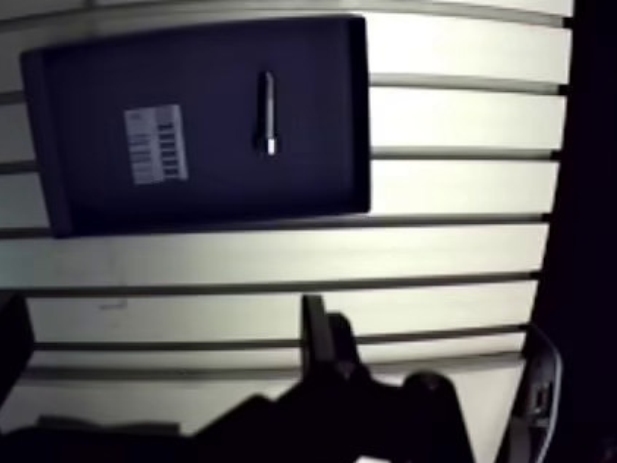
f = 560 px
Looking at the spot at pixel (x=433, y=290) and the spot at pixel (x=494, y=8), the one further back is the spot at pixel (x=433, y=290).
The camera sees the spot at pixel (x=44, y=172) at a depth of 32.4 cm.
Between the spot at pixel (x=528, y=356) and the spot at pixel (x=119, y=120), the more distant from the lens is the spot at pixel (x=528, y=356).
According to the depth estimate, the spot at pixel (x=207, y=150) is 35.6 cm from the camera.
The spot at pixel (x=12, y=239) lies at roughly 37.1 cm from the camera.
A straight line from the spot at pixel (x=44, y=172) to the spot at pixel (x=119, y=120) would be 5.8 cm long.
